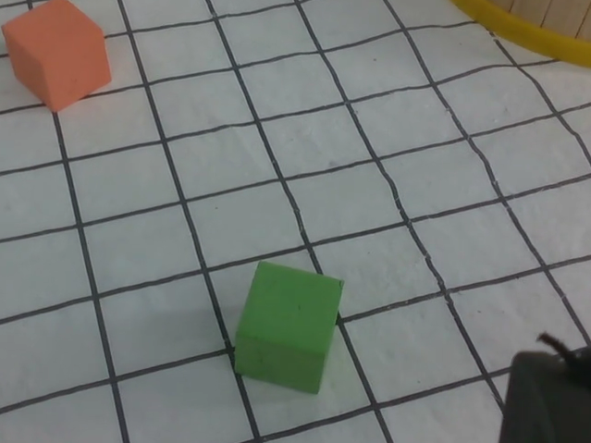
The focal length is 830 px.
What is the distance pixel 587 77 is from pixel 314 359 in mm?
264

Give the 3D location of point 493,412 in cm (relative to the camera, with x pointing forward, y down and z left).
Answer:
(36.0, 8.0, -8.3)

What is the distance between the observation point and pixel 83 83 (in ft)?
1.445

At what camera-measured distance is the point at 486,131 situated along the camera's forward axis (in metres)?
0.459

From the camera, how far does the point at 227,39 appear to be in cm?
48.8

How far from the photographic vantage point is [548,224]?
425 millimetres

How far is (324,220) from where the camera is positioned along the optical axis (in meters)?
0.412

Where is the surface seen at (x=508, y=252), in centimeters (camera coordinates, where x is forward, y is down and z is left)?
(41.1, 1.5, -10.2)

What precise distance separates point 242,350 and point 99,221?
0.111 m

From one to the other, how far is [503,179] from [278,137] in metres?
0.118

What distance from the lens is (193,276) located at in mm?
385

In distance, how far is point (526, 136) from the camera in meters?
0.460

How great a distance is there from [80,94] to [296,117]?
0.386ft

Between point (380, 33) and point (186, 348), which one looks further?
point (380, 33)

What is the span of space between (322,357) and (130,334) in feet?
0.297

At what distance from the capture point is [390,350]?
1.220 feet

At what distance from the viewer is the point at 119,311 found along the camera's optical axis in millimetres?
371

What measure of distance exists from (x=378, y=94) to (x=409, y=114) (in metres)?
0.021

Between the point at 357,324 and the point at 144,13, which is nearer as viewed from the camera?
the point at 357,324

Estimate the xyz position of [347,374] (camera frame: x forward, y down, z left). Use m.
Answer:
(0.364, 0.066, -0.022)
